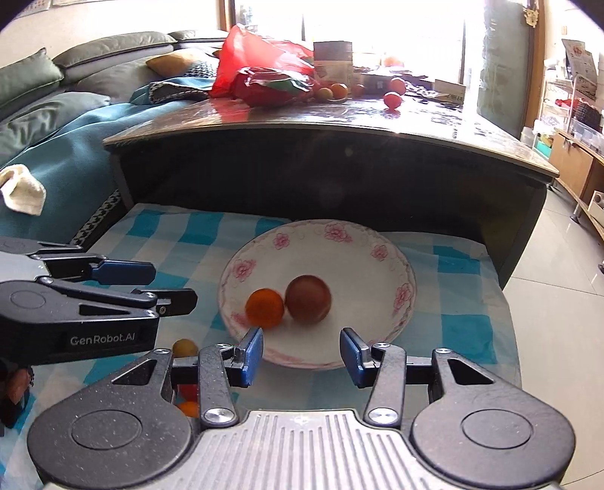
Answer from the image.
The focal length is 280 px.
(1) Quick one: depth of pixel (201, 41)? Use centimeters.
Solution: 134.2 centimeters
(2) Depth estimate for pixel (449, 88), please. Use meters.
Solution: 0.544 meters
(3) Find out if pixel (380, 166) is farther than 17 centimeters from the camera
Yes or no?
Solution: yes
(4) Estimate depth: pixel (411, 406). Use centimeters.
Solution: 18.1 centimeters
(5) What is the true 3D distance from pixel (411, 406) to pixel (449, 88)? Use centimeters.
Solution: 73.9 centimeters
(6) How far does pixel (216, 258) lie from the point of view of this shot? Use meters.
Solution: 0.328 meters
